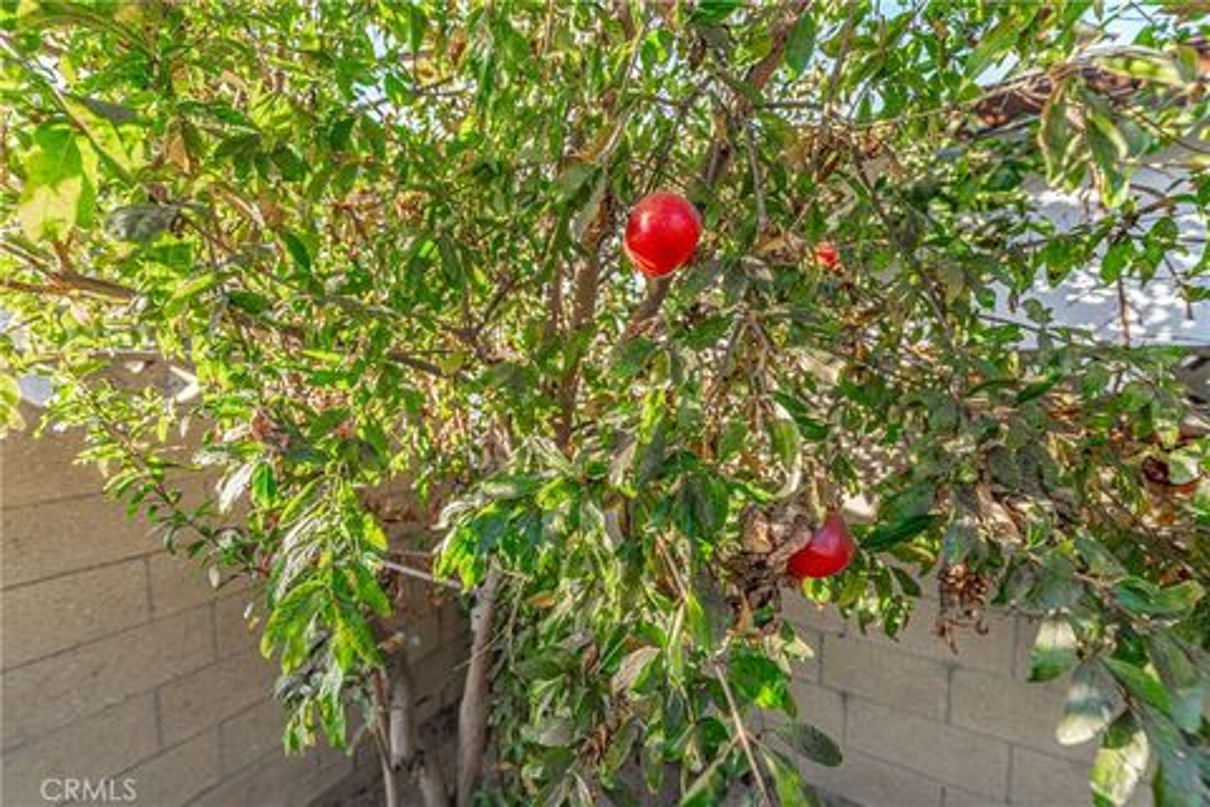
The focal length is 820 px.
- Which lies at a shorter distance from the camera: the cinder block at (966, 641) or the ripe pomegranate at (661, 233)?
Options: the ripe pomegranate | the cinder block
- the ripe pomegranate
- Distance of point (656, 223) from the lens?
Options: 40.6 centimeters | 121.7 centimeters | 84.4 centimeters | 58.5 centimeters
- 84.4 centimeters
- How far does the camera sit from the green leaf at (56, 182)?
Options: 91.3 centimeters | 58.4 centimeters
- 58.4 centimeters
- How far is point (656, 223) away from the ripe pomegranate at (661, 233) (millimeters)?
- 12 millimeters
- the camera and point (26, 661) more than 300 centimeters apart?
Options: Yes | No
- No
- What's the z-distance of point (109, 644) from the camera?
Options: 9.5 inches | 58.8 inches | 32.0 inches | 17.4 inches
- 58.8 inches
